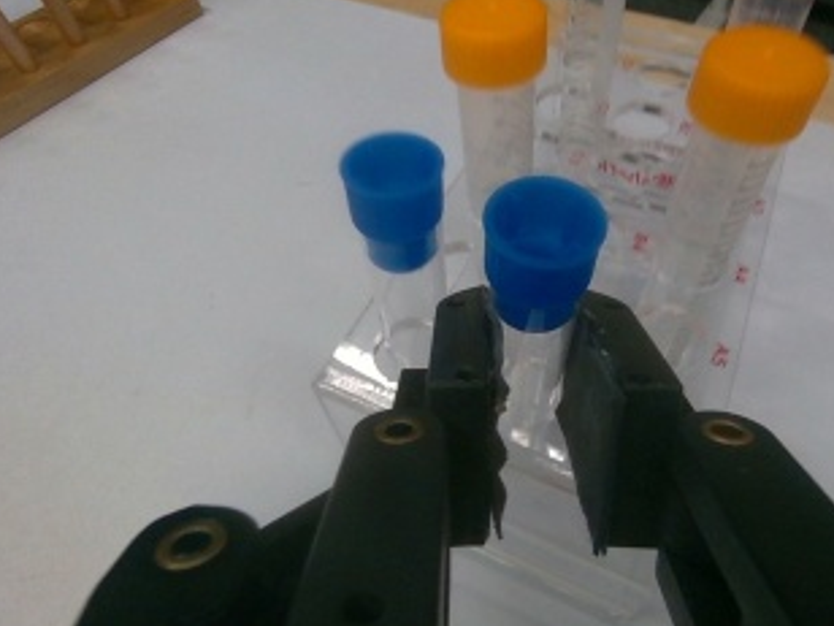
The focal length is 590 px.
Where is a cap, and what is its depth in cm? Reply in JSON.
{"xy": [545, 218], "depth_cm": 7.1}
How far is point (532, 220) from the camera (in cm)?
7.1
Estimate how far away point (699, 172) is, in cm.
11.2
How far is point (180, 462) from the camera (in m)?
0.189
